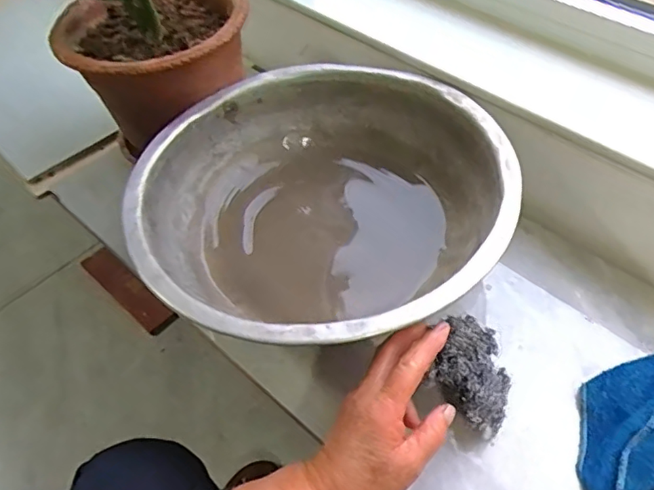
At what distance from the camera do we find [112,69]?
666mm

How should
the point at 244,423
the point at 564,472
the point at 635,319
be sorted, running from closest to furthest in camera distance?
the point at 564,472 → the point at 635,319 → the point at 244,423

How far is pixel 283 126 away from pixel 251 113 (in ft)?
0.16

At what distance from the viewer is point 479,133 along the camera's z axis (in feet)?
1.73

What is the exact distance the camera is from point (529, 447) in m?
0.44

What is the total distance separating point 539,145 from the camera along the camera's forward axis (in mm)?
553

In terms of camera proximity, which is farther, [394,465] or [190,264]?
[190,264]

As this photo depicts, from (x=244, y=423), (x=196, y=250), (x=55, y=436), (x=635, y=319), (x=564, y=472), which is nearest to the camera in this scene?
(x=564, y=472)

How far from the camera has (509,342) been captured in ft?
1.65

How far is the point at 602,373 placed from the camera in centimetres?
45.3

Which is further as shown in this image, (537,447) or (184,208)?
(184,208)

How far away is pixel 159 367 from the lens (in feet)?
3.83

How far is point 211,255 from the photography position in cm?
58.8

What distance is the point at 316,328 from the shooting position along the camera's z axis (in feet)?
1.30

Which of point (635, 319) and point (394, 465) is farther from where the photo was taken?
point (635, 319)

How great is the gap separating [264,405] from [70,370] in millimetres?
479

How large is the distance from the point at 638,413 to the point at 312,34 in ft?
1.91

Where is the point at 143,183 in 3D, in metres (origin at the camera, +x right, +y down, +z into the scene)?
(-0.188, -0.063, 0.570)

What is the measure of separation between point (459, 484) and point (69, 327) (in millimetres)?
1069

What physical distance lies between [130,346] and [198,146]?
706mm

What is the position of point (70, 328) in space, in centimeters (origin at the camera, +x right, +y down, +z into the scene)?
(-56.7, 18.6, 124.8)

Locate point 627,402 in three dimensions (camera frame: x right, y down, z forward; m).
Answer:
(0.252, 0.132, 0.433)

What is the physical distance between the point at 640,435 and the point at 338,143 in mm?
448
